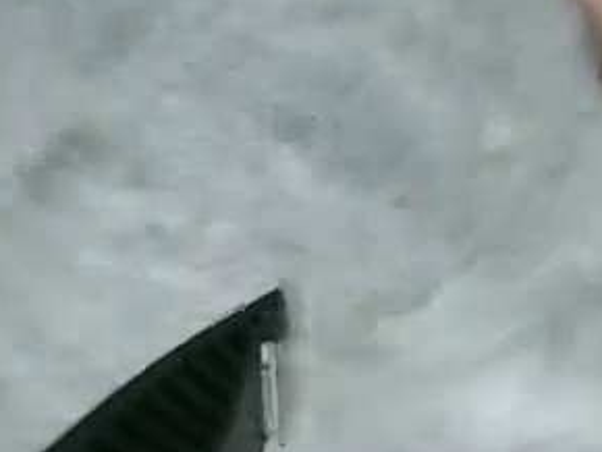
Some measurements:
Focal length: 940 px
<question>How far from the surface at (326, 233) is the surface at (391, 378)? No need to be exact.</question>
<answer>around 3 centimetres</answer>
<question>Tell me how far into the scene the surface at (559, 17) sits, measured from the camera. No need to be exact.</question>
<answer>around 17 centimetres</answer>
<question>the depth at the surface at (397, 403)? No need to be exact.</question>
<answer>around 20 centimetres</answer>
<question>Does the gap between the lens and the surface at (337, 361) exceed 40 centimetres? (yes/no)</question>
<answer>no</answer>
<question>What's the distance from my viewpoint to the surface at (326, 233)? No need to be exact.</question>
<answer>around 18 centimetres</answer>
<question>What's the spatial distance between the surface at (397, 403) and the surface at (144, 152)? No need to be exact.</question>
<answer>around 7 centimetres</answer>
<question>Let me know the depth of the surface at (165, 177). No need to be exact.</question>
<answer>around 18 centimetres</answer>
